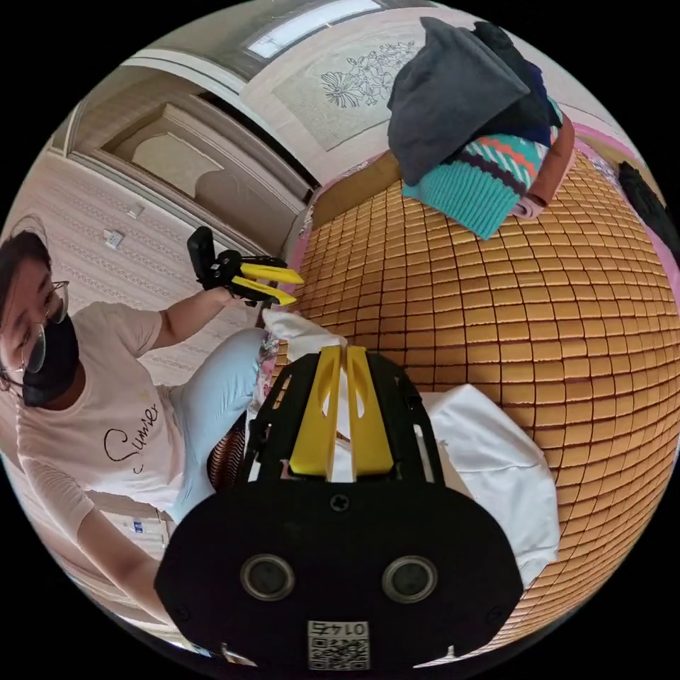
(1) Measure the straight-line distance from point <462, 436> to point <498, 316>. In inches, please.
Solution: 6.4 inches
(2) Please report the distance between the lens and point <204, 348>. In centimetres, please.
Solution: 124.1 centimetres
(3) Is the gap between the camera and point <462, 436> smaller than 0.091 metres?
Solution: No
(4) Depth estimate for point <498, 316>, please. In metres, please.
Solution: 0.218 metres
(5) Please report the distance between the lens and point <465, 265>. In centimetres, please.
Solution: 26.6 centimetres
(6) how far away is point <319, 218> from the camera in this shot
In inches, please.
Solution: 21.3 inches
